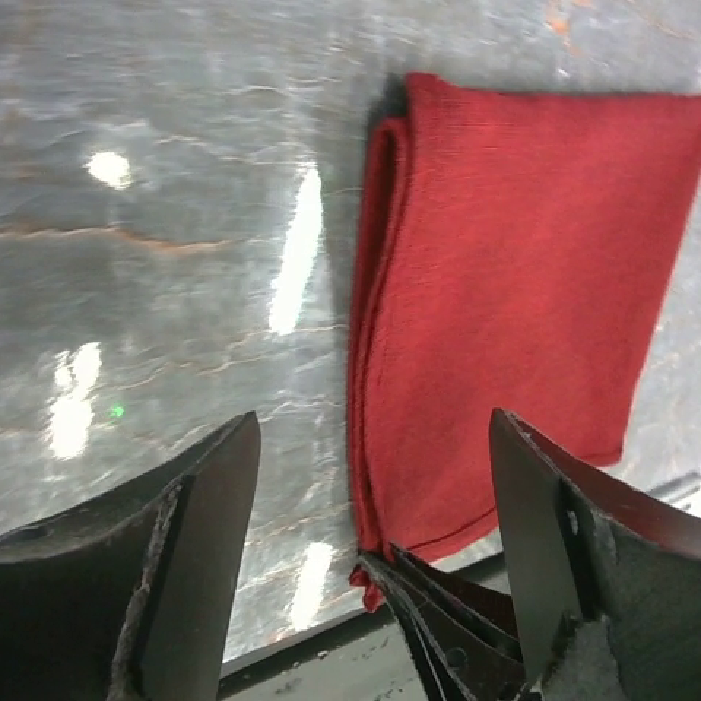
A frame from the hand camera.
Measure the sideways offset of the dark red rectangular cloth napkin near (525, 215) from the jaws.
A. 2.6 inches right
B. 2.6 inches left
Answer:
A
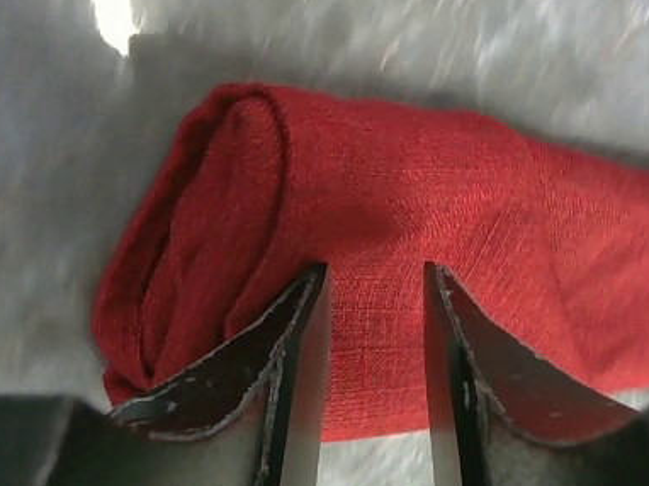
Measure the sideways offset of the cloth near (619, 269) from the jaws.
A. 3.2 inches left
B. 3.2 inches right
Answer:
B
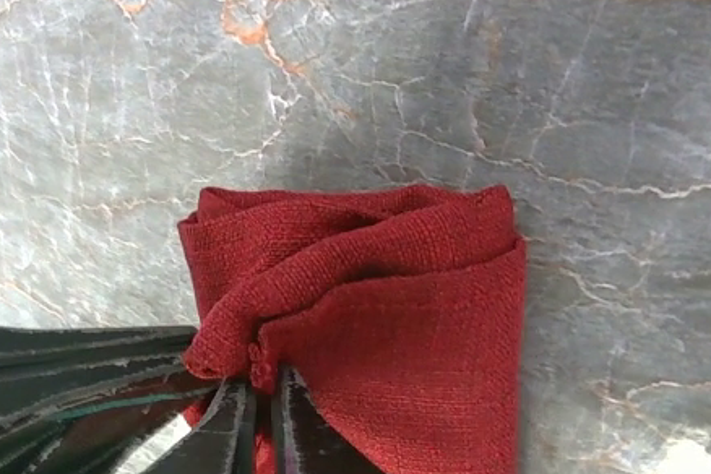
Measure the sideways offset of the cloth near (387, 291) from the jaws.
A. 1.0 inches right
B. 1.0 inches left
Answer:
A
